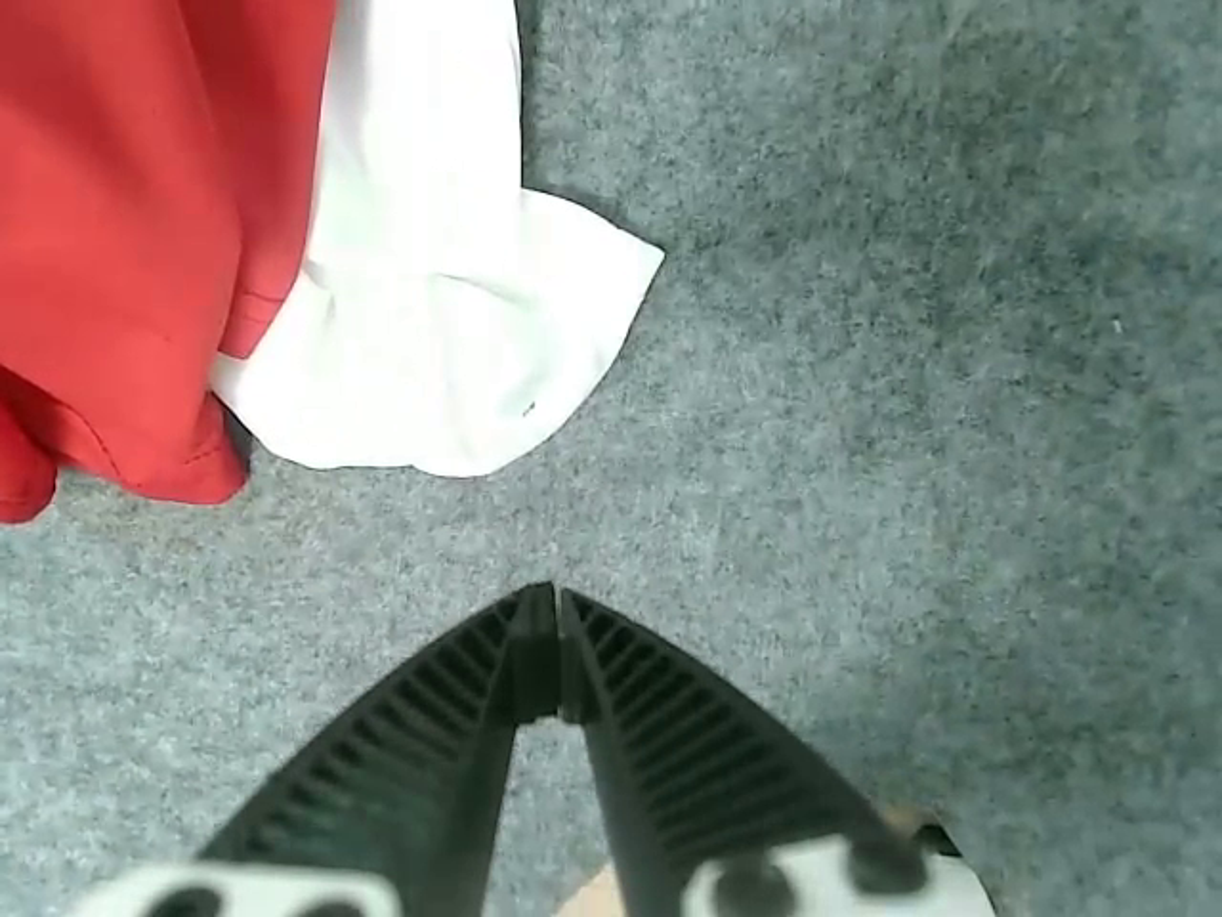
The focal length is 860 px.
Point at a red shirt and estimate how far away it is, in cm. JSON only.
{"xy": [134, 230], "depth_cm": 15.4}
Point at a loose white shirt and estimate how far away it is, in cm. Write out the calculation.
Pixel: (449, 325)
Endpoints: (383, 467), (521, 76)
Apparent size = sqrt((521 - 383)^2 + (467 - 76)^2) = 415 px
True size: about 9.7 cm
Depth = focal length * true size / apparent size = 860 * 9.7 / 415 = 20.1 cm
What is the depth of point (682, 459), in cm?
22.5
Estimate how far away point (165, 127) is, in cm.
15.1
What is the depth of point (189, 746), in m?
0.254
